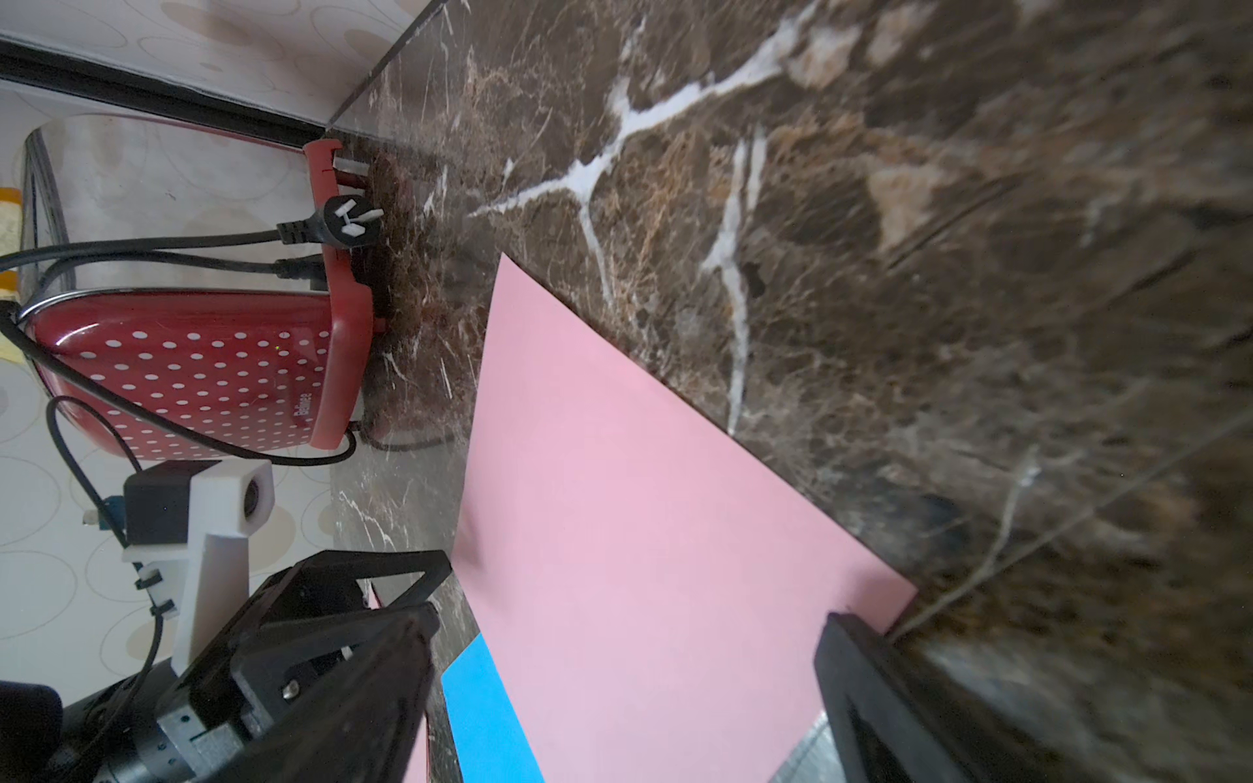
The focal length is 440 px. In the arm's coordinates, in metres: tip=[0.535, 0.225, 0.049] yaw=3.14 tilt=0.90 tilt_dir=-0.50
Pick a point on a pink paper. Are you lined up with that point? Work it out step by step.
Pink paper: at (654, 575)
Going straight down, the gripper lands at: (726, 581)
Offset right in the image ≈ -0.026 m
Offset up in the image ≈ -0.008 m
Image right, in the arm's axes = (cos(yaw), sin(yaw)) = (cos(3.14), sin(3.14)) = (-1.000, 0.002)
Image up, in the arm's axes = (-sin(yaw), cos(yaw)) = (-0.002, -1.000)
Move = offset right × image right + offset up × image up = -0.026 × (-1.000, 0.002) + (-0.008) × (-0.002, -1.000) = (0.026, 0.008) m
Target = tip + move = (0.535, 0.225) + (0.026, 0.008) = (0.561, 0.233) m
Distance to move = √(0.026² + 0.008²) = 0.027 m
Lined up (within 0.02 m)? 0.027 ≥ 0.02, so no
